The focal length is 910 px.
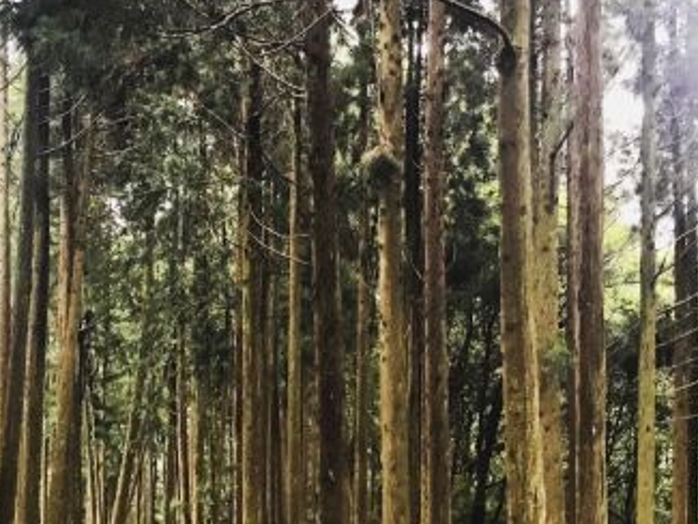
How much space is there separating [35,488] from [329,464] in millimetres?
5751

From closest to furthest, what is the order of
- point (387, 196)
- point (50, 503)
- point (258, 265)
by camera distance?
point (387, 196) < point (50, 503) < point (258, 265)

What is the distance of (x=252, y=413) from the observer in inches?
576

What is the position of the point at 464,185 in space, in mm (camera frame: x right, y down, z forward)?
(2044, -1364, 16627)

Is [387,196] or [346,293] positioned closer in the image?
[387,196]

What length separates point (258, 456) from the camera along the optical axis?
48.6ft

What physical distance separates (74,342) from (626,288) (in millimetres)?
13930

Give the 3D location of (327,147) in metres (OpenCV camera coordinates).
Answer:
(-0.20, -1.06, 8.41)

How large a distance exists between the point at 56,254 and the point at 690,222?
1062 centimetres

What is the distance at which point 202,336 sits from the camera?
19.1m

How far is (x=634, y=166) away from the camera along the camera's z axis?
603 inches

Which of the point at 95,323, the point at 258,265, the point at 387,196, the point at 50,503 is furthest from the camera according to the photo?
the point at 95,323

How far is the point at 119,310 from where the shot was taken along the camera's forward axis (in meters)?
21.2

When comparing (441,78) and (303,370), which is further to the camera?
(303,370)

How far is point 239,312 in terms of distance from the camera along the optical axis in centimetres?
1666

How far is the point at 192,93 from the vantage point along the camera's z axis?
44.4ft

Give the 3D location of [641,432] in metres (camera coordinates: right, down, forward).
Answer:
(3.52, 2.07, 11.60)

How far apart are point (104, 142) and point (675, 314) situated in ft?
31.9

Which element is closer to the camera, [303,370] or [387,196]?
[387,196]

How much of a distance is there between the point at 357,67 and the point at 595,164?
4.77 meters

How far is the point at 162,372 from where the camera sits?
68.2ft

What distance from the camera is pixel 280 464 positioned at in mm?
19558

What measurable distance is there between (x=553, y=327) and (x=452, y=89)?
218 inches
